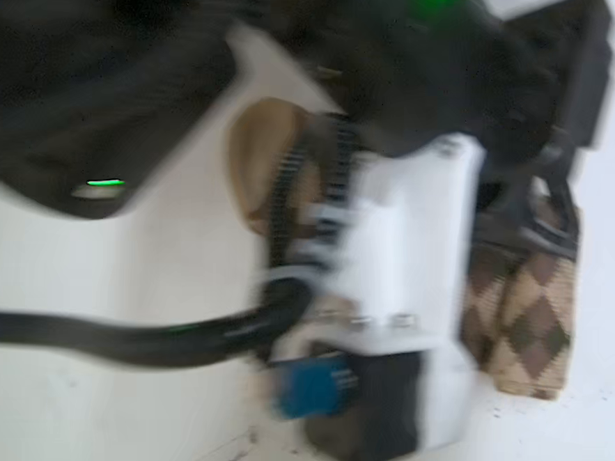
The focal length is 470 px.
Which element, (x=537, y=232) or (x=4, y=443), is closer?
(x=537, y=232)

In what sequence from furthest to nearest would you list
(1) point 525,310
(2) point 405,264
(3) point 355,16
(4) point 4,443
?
1. (4) point 4,443
2. (1) point 525,310
3. (2) point 405,264
4. (3) point 355,16

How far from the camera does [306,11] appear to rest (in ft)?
0.399

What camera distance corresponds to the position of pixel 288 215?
150mm

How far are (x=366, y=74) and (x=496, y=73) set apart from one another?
0.040 meters

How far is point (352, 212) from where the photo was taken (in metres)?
0.139

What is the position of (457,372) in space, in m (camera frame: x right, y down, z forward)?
(0.047, 0.041, 0.138)

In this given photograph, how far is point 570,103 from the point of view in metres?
0.117

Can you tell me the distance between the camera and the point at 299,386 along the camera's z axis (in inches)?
4.92

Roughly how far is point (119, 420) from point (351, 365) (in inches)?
11.61

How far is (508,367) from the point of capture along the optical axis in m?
0.202

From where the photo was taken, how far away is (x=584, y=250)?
0.695 ft

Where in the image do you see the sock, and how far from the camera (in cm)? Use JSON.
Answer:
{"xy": [524, 316], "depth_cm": 19.7}

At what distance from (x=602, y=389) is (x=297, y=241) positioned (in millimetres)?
172

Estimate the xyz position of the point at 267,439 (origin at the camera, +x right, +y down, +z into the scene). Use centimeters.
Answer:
(-2.2, 12.2, 30.1)

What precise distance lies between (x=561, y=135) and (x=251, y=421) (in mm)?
257

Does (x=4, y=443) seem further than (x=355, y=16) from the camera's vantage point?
Yes

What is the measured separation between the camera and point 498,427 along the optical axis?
0.227 meters
